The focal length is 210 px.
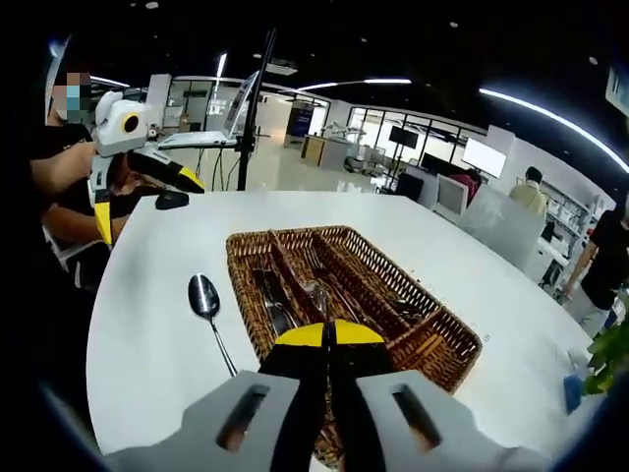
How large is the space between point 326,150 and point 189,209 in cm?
455.6

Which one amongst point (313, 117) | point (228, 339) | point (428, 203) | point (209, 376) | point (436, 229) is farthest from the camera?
point (313, 117)

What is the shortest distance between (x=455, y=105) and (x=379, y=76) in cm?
187.7

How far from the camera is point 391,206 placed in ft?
2.757

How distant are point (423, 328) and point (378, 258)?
0.530 ft

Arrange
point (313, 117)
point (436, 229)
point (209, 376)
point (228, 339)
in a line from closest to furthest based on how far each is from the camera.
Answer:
point (209, 376) < point (228, 339) < point (436, 229) < point (313, 117)

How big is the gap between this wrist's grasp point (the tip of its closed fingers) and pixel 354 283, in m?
0.192

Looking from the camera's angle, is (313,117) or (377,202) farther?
(313,117)

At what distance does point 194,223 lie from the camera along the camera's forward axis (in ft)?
1.316

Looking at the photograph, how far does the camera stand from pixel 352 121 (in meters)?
5.439

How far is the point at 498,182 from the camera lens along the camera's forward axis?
119.82 inches

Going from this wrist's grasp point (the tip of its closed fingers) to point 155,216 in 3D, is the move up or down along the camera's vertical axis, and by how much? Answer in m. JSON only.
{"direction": "up", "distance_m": 0.086}

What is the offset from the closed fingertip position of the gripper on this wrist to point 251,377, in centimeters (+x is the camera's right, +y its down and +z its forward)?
(-3.8, -0.3, -7.1)

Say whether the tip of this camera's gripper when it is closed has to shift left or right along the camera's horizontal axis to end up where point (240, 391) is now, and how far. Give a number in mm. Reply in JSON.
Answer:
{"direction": "left", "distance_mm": 39}

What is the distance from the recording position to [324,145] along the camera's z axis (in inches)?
178.44

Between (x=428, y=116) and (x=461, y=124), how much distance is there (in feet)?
3.104

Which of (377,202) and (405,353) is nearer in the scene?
(405,353)

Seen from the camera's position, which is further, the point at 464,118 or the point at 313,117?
the point at 313,117

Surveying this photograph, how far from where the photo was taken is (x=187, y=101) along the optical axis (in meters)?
3.757

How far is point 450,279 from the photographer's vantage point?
0.430 m

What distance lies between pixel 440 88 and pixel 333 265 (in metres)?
4.726

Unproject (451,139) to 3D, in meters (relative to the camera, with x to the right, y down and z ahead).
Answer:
(3.083, -2.220, 4.079)

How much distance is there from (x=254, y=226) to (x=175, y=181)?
0.239m

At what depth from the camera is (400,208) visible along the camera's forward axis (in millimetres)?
839

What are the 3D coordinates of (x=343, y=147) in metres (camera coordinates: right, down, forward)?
(0.427, -2.011, 4.783)

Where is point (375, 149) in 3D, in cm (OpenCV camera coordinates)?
(132.5, -211.3, 513.5)

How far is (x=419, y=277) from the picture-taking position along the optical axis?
413 millimetres
